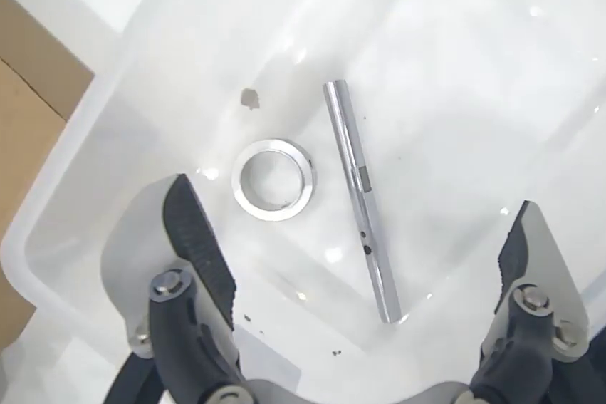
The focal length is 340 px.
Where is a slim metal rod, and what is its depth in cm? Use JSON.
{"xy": [359, 200], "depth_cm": 20.8}
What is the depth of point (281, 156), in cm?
21.0
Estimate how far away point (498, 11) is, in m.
0.191
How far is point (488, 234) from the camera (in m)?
0.213
